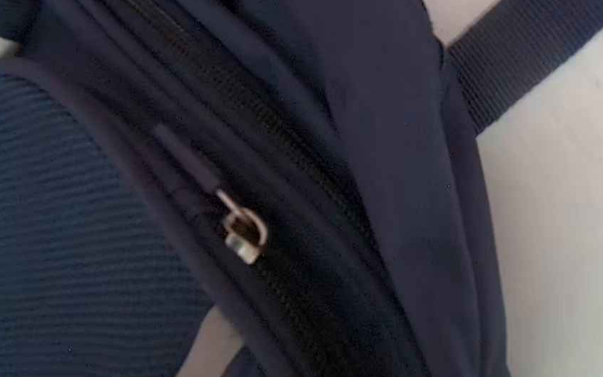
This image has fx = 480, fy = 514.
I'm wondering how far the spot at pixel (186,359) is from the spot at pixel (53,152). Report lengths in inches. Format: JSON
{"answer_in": 2.3}
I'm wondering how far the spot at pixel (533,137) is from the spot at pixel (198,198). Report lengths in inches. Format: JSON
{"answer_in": 3.3}
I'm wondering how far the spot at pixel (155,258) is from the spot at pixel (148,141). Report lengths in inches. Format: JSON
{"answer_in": 1.0}
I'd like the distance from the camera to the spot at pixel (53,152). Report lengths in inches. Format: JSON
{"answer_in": 5.4}
